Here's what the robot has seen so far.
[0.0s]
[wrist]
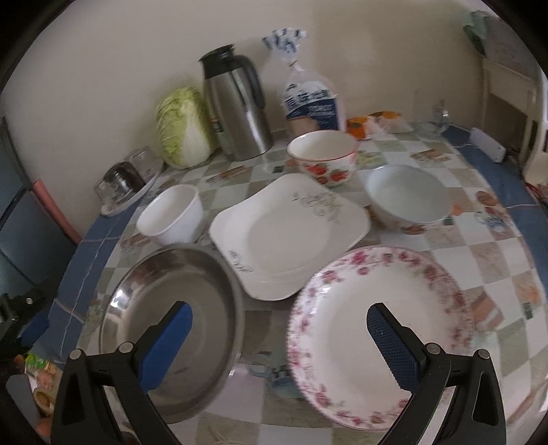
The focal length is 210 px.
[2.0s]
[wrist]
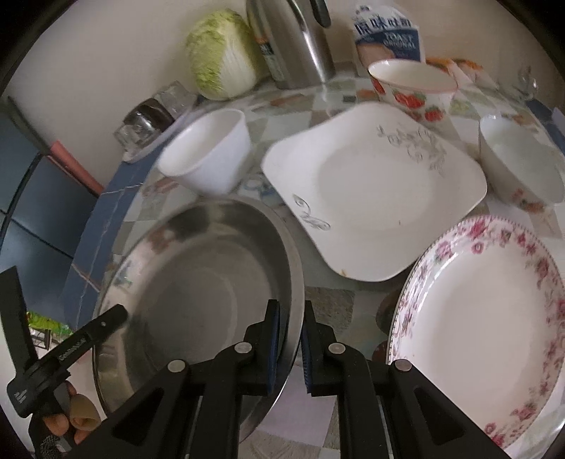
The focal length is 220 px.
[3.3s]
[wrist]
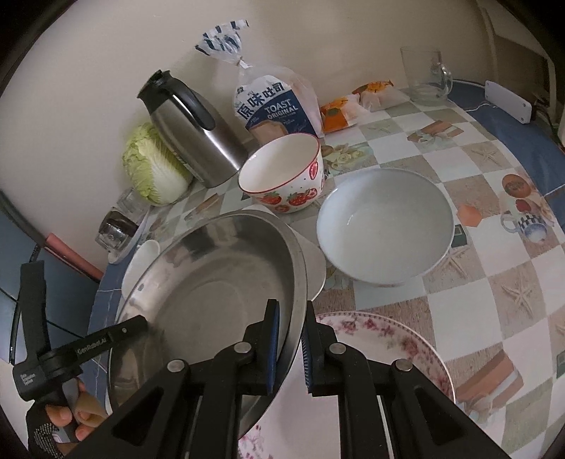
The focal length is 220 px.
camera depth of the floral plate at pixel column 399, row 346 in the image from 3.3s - 0.139 m
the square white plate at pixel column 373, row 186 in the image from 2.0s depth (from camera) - 0.180 m
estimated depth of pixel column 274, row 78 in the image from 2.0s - 0.328 m
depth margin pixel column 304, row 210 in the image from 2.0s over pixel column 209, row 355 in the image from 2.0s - 0.029 m
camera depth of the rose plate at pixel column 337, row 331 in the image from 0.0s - 0.186 m
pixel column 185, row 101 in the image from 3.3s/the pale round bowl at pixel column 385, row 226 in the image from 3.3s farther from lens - pixel column 185, row 101 in the image from 3.3s
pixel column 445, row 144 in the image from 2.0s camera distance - 0.150 m
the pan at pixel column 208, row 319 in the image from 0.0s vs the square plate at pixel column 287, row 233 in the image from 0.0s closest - the pan
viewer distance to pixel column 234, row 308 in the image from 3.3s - 0.177 m
